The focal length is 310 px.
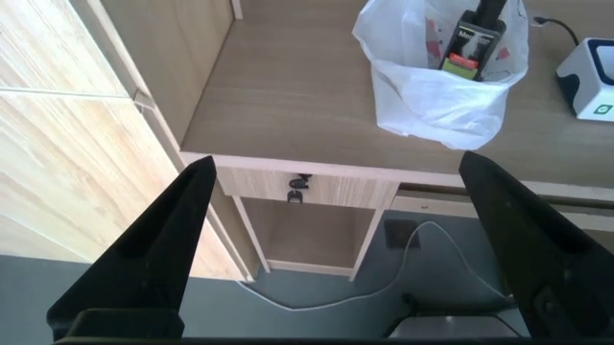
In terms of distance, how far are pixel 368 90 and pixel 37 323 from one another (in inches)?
45.56

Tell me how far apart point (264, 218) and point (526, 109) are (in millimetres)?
604

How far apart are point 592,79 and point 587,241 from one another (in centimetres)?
50.2

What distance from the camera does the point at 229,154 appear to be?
0.428 m

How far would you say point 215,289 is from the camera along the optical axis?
39.62 inches

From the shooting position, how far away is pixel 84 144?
16.33 inches

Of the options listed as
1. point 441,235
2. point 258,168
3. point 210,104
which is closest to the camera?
point 258,168

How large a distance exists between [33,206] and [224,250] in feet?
1.210

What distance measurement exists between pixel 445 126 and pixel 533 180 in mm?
138

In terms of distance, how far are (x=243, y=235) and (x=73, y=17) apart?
0.587 metres

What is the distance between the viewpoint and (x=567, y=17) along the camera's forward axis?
24.05 inches

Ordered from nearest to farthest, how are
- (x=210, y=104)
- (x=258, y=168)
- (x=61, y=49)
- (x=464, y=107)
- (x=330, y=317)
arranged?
(x=61, y=49) < (x=464, y=107) < (x=258, y=168) < (x=210, y=104) < (x=330, y=317)

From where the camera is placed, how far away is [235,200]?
1.982 ft

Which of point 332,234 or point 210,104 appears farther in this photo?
point 332,234

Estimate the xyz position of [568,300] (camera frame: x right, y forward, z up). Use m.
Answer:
(0.063, 0.077, -0.029)

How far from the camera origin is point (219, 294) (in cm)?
99.9

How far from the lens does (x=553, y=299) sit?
0.082 meters

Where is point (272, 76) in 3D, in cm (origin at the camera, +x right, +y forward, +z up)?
(-5.3, 51.4, 16.6)

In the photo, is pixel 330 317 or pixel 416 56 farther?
pixel 330 317

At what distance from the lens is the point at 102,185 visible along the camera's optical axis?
506mm

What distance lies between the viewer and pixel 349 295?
3.252 feet

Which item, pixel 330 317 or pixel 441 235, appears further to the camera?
pixel 441 235

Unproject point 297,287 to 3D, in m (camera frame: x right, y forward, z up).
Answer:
(-0.025, 1.007, -0.335)
